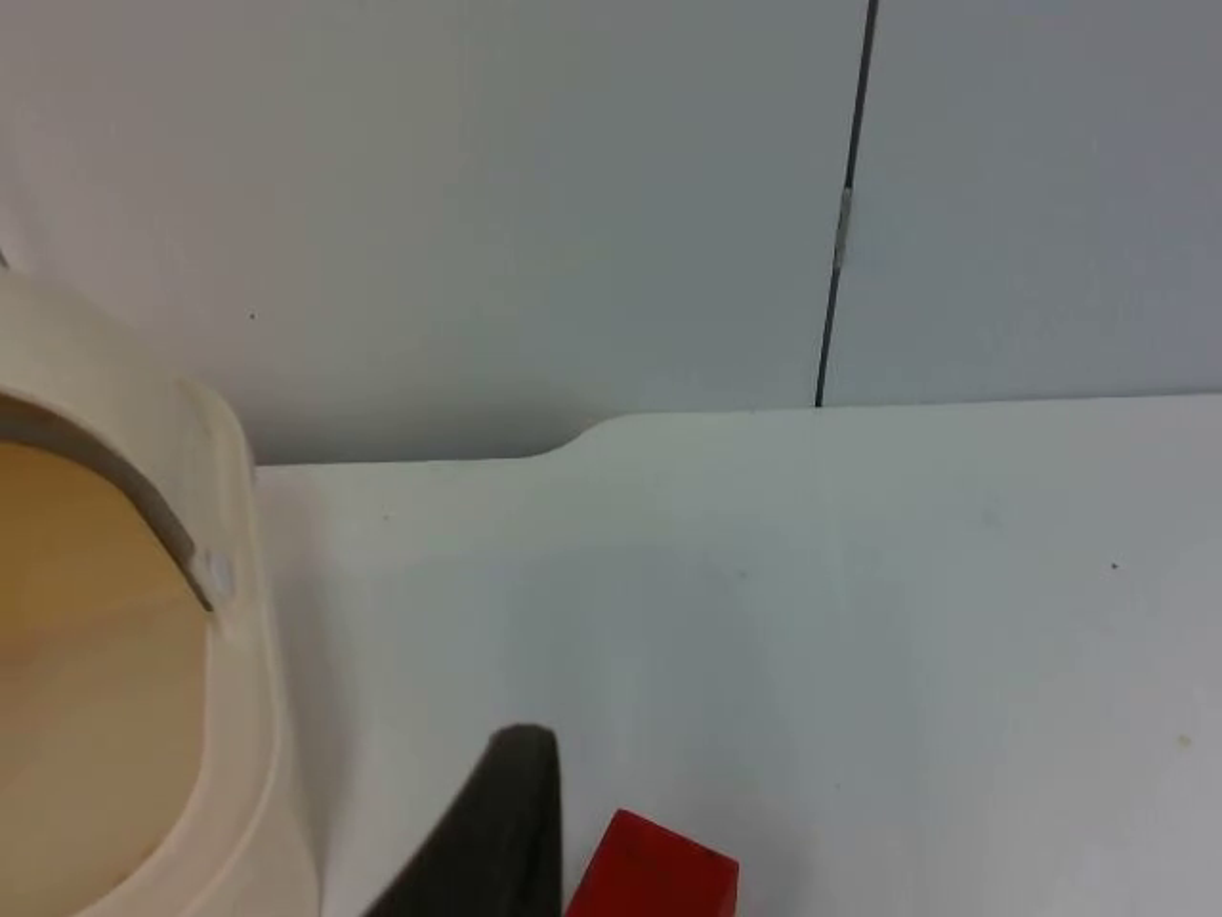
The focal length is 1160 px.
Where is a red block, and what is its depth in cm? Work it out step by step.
Position in the image: (650, 881)
Edge pixels: (589, 863), (737, 863)
Apparent size = 737 − 589 = 148 px
True size ≈ 5.4 cm
Distance from the camera = focal length × true size ÷ apparent size = 1160 × 5.4 ÷ 148 = 42.3 cm
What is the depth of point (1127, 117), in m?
0.494
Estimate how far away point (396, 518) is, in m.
0.601
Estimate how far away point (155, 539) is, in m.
0.366
